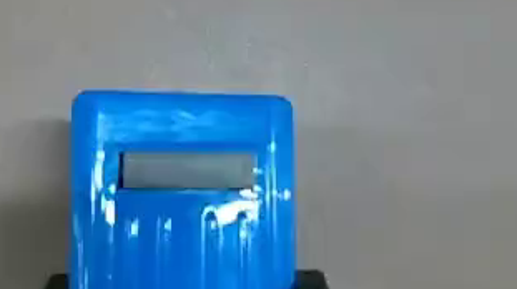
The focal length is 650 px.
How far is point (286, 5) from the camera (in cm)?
20.6
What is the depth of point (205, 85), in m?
0.198
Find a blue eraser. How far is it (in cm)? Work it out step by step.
Location: (182, 249)
Opposite edges: (69, 278), (290, 283)
Size in the image = √((290 - 69)² + (283 - 278)²) = 221 px
Actual size ≈ 4.7 cm
Depth = focal length · actual size / size in the image = 650 · 4.7 / 221 = 13.8 cm
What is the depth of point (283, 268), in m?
0.139
